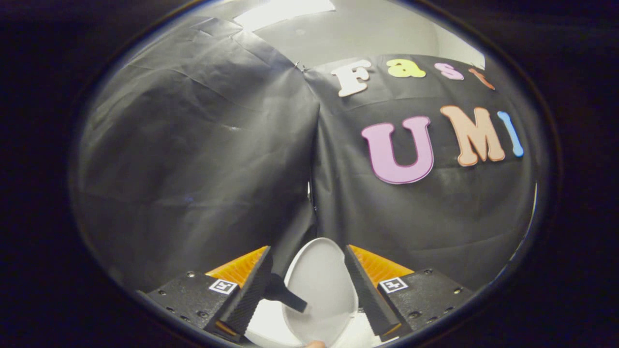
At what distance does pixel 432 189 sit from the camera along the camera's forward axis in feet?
1.61

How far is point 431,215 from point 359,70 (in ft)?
3.76

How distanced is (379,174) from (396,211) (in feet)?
0.65

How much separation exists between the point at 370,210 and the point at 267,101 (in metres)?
0.70

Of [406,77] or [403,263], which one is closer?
[403,263]

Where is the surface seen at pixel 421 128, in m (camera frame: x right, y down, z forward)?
(0.500, -0.259, 0.559)

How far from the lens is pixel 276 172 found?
481 mm

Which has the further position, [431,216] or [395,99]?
[395,99]

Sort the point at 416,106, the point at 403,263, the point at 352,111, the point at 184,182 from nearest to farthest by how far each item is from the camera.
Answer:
the point at 184,182
the point at 403,263
the point at 416,106
the point at 352,111

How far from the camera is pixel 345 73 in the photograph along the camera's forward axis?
35.50 inches

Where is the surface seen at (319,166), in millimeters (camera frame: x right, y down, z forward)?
(27, -55, 706)

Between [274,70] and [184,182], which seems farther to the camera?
[274,70]

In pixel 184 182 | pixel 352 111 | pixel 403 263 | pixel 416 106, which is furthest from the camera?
pixel 352 111

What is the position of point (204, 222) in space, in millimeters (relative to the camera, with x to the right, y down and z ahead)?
(-229, 108, 252)

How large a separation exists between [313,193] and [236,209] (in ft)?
1.29

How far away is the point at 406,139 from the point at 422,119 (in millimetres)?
161

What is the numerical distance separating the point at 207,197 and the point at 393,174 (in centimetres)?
65.6

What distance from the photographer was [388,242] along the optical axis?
52.6cm

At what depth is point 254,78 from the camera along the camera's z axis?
0.56 metres

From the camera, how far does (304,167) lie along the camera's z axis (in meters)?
0.62

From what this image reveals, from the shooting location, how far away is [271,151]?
489 millimetres

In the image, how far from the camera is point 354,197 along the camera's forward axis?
0.66 meters

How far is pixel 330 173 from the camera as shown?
0.69m
